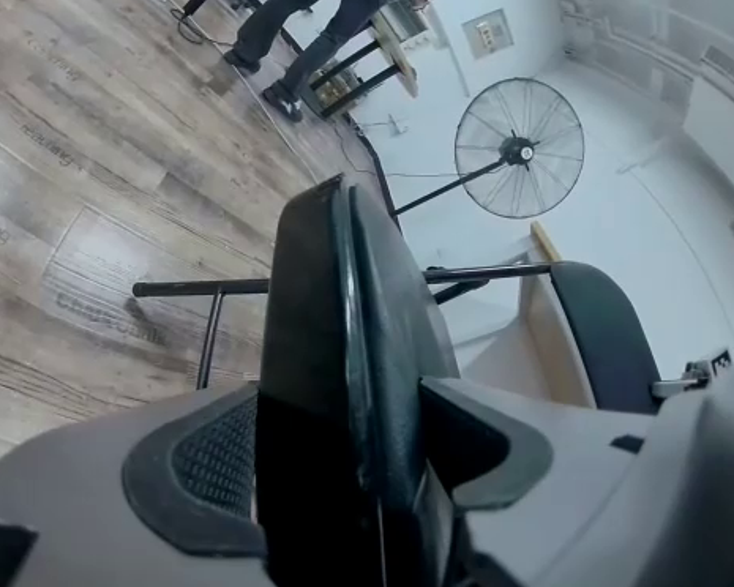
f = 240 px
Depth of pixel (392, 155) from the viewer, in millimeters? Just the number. 2729
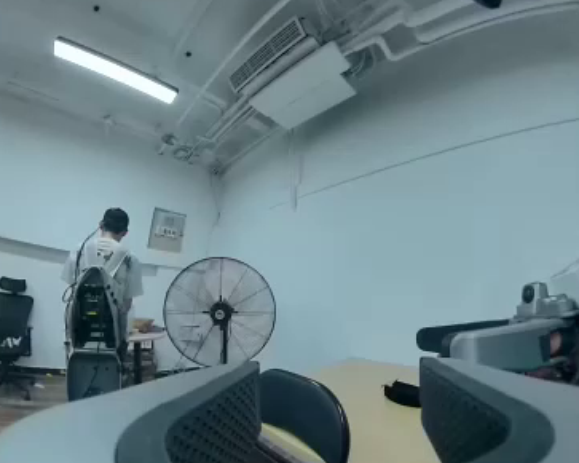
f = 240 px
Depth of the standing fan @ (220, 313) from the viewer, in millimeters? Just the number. 1641
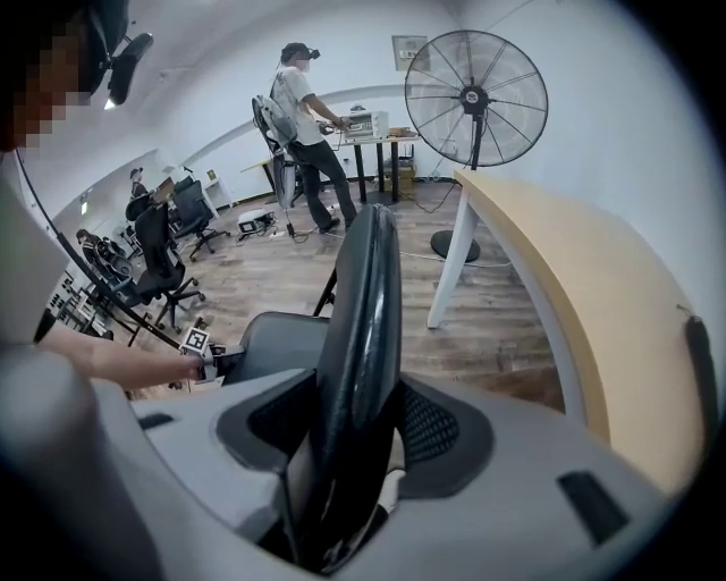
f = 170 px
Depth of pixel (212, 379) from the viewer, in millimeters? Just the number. 392
